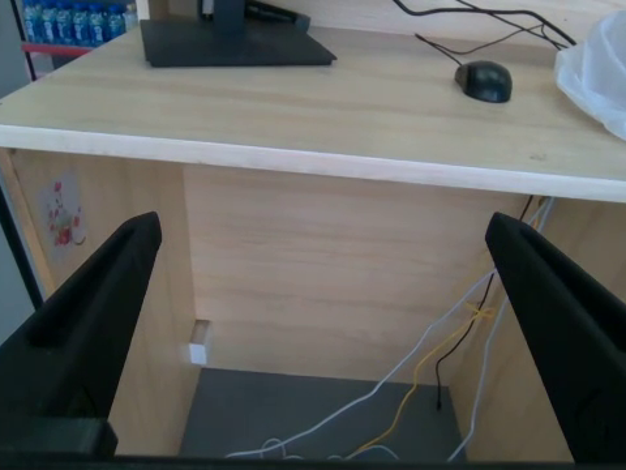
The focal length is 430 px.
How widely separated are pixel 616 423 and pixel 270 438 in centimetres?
117.4

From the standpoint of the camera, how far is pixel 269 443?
3.661ft

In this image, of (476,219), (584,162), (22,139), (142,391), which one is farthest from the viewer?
(476,219)

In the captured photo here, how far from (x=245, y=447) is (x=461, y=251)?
2.421ft

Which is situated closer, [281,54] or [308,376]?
[281,54]

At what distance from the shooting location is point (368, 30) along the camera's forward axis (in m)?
0.729

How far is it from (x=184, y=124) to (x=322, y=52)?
27.2cm

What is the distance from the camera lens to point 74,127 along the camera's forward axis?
328mm

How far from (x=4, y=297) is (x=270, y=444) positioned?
3.327 feet

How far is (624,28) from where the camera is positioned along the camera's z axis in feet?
1.517

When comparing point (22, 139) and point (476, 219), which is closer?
point (22, 139)

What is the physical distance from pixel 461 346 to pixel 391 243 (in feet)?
1.334

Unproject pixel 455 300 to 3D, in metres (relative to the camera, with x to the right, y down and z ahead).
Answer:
(0.356, 0.167, 1.088)

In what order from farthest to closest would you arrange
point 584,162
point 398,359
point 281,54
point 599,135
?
1. point 398,359
2. point 281,54
3. point 599,135
4. point 584,162

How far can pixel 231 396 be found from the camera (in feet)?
3.923

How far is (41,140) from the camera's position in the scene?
326 mm

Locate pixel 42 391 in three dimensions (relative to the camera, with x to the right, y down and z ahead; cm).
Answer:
(-4.5, 2.6, 6.8)

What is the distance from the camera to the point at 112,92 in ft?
1.315

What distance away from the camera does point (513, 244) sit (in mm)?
124

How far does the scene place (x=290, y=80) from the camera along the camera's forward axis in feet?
1.576

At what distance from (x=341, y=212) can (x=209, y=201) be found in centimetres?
28.6

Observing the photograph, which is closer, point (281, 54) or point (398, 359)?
point (281, 54)

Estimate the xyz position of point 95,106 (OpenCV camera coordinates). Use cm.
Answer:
(-19.0, -11.2, 36.7)
